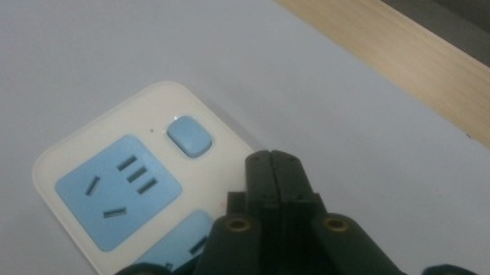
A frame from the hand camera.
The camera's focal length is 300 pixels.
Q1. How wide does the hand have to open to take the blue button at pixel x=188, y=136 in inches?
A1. Roughly 0.5 inches

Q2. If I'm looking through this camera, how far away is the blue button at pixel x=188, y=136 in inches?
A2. Roughly 4.8 inches

